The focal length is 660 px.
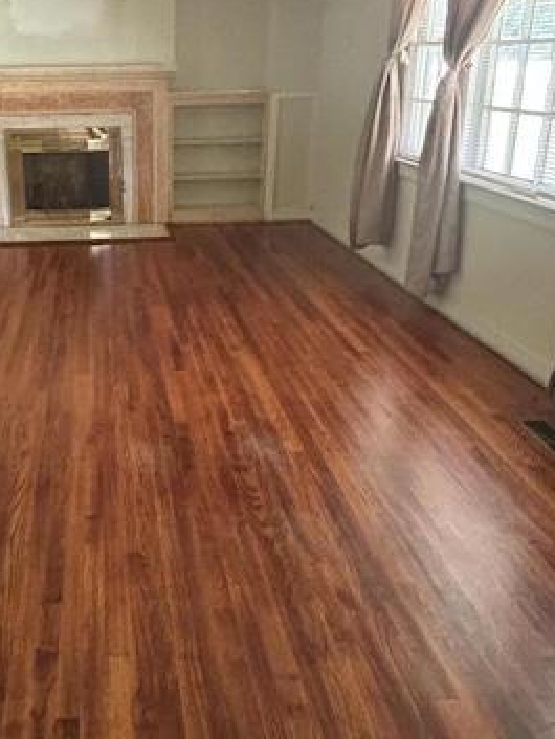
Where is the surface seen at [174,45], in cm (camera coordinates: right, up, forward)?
(-93, 290, 554)

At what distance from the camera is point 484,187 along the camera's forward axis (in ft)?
12.1

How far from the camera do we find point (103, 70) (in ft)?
17.0

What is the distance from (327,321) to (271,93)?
2902 millimetres

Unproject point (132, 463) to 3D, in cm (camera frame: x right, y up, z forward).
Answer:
(-56, -34, 244)

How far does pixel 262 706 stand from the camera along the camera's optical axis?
5.44ft

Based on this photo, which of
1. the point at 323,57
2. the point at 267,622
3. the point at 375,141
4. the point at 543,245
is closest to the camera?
the point at 267,622

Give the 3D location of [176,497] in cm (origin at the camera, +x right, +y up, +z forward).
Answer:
(-37, -42, 230)

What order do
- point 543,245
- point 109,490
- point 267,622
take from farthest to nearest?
point 543,245 > point 109,490 > point 267,622

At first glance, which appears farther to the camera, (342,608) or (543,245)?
(543,245)

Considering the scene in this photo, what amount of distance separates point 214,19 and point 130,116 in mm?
1200

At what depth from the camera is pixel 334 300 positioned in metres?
4.31

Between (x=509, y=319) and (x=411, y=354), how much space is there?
0.49 meters

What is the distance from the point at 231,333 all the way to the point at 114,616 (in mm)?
2048

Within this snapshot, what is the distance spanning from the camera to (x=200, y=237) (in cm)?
551

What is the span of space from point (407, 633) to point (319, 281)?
300 centimetres

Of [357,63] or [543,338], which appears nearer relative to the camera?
[543,338]

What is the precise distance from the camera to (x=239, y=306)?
407 cm

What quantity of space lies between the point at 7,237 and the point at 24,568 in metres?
3.96

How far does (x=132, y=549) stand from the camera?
205 centimetres

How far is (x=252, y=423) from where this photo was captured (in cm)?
280

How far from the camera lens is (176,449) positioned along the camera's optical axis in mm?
2567

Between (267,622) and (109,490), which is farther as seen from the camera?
(109,490)
